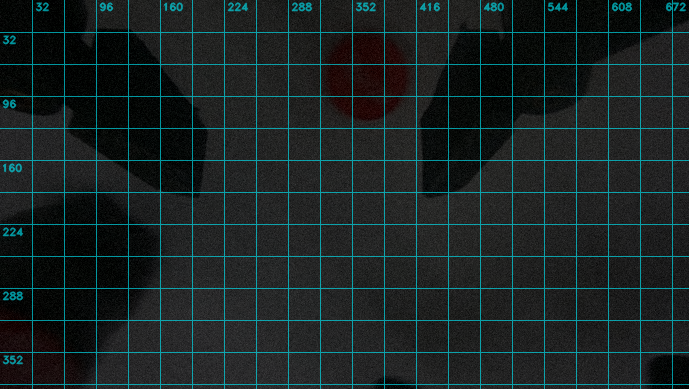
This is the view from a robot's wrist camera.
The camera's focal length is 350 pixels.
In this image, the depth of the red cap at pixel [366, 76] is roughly 12.5 cm.
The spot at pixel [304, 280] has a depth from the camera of 18.2 cm.
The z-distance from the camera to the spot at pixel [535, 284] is 18.6 cm.
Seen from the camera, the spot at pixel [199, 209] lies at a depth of 16.1 cm.
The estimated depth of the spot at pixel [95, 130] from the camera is 6.4 cm.
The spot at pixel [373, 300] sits 18.9 cm from the camera.
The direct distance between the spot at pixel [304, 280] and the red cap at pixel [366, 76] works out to 10.7 cm.
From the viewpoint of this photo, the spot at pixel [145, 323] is 19.6 cm away.
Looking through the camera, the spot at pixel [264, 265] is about 17.7 cm away.
